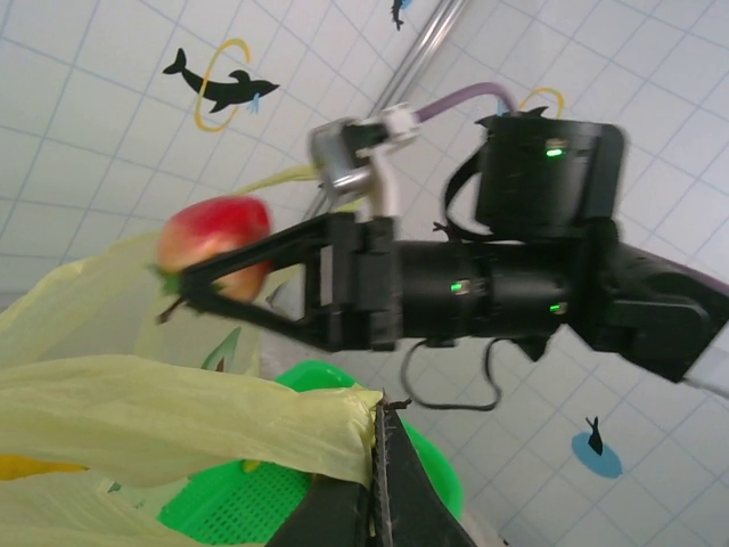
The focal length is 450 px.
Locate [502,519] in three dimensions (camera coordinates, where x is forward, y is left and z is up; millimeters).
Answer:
(771, -244, -424)

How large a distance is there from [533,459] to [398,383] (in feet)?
0.884

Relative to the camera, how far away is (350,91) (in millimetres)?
789

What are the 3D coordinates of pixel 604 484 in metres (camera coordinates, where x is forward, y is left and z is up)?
(0.710, -0.387, -0.336)

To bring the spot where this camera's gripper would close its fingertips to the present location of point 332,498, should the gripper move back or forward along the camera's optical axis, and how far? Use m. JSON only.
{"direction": "back", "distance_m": 0.036}

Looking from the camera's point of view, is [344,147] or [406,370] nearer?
[344,147]

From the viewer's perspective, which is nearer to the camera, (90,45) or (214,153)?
(90,45)

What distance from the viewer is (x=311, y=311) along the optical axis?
0.208m

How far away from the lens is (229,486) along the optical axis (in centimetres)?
47.8

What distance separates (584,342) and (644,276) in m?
0.046

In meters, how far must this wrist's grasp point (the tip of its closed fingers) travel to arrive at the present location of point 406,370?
0.767

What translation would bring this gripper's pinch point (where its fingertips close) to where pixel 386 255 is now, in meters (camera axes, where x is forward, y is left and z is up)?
(0.111, -0.009, 0.042)

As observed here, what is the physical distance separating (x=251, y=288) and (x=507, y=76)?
0.732 metres

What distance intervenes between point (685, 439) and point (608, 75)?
579 mm

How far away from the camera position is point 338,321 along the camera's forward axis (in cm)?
20.3

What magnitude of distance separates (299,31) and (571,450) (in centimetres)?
77.7

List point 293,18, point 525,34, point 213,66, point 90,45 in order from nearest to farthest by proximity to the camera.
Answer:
1. point 90,45
2. point 213,66
3. point 293,18
4. point 525,34

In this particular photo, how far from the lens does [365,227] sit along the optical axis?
0.211m

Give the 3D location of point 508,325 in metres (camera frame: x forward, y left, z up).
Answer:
(0.241, -0.079, -0.027)

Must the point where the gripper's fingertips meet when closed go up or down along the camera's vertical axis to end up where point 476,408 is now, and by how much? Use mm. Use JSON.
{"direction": "down", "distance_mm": 205}

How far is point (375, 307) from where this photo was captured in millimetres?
202

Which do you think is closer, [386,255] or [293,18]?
[386,255]

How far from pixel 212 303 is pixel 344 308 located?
0.206ft

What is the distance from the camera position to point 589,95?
72.8 centimetres

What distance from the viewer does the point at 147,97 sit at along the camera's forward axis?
0.530m

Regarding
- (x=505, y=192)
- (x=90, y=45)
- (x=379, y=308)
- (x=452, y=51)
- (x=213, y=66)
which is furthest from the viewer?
(x=452, y=51)

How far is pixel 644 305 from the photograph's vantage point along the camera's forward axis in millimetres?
222
